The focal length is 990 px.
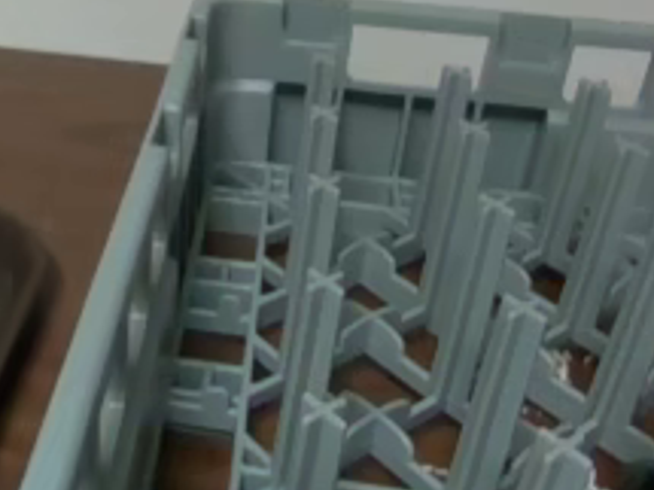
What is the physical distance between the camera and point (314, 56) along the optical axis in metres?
0.46

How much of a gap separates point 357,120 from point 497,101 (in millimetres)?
64

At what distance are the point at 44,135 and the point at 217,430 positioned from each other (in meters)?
0.24

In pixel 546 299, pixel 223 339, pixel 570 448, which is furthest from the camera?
pixel 546 299

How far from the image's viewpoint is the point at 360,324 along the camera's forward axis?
0.38 meters

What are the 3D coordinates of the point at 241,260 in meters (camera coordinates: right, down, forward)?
(-0.038, 0.007, 0.435)

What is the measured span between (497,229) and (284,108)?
16.0 cm

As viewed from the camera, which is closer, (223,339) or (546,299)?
(223,339)

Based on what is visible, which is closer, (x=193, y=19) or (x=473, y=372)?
(x=473, y=372)

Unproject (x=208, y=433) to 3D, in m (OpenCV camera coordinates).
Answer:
(-0.042, 0.065, 0.346)

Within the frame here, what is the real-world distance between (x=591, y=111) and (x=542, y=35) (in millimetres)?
39

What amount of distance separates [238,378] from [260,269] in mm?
71

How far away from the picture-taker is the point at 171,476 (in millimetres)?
328

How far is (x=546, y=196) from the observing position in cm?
48.9

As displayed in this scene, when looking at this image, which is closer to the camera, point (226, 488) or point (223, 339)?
point (226, 488)

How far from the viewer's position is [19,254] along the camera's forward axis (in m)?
0.41

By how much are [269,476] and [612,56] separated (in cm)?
28.9

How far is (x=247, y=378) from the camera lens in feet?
1.16

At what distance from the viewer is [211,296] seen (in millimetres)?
399

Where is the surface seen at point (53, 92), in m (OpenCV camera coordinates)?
(-0.160, -0.089, 0.561)

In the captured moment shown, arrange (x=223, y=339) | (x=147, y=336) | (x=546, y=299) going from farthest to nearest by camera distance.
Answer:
(x=546, y=299)
(x=223, y=339)
(x=147, y=336)

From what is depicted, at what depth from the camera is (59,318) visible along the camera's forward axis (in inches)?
15.39

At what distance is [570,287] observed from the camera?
0.42 meters
